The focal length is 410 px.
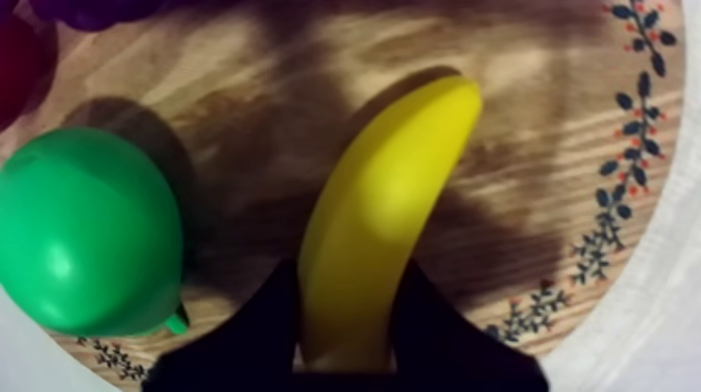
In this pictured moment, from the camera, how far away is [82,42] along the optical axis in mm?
108

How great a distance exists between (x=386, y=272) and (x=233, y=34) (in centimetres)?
8.1

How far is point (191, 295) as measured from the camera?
144 mm

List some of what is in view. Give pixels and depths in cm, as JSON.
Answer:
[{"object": "pear", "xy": [88, 245], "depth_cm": 8.1}, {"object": "banana", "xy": [386, 199], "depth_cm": 9.8}, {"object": "board", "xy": [541, 156], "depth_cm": 11.9}]

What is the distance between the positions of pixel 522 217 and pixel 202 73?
0.112 m

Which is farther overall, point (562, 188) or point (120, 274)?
point (562, 188)

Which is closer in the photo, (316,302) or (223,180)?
(316,302)

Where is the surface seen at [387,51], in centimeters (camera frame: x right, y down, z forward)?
(0.7, -4.2, 11.2)

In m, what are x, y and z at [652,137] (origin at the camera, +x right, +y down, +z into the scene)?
(0.099, -0.021, 0.111)

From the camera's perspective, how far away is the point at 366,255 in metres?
0.100

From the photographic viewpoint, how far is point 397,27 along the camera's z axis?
0.357 feet

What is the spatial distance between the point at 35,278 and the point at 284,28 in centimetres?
9.7

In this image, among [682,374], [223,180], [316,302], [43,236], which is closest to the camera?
[43,236]

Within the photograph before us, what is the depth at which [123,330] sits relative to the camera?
9.8cm

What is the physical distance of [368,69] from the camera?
114 mm

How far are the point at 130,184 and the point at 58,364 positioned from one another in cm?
17.5

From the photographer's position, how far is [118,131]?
0.393ft

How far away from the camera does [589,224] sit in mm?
124
